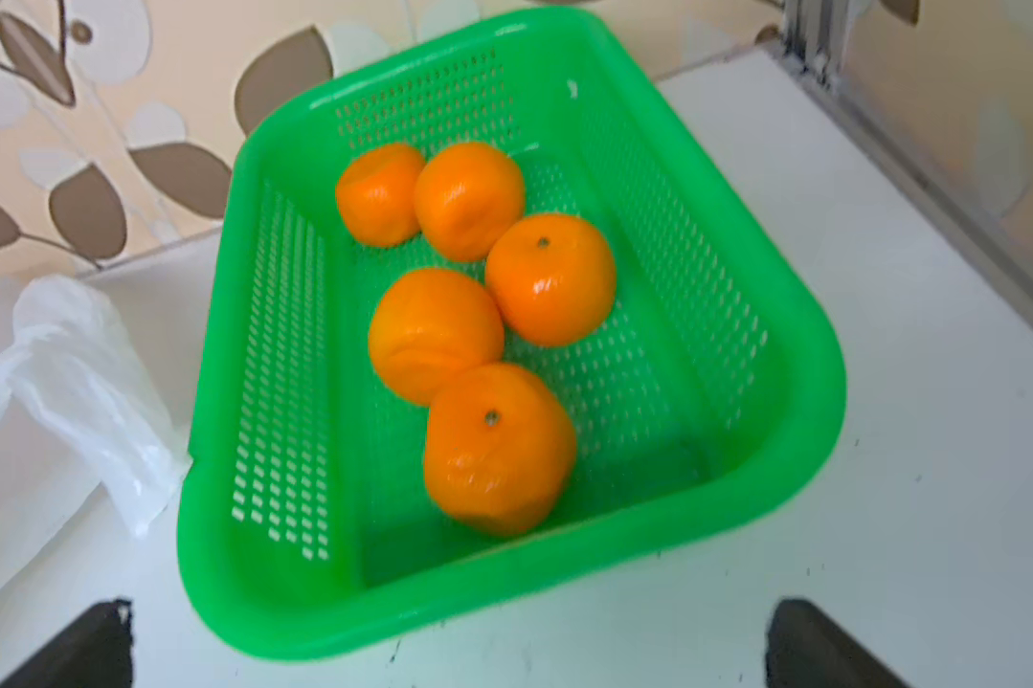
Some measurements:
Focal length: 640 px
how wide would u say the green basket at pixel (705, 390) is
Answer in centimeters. Looks like 26.8 cm.
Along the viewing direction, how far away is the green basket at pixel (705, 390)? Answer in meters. 0.325 m or so.
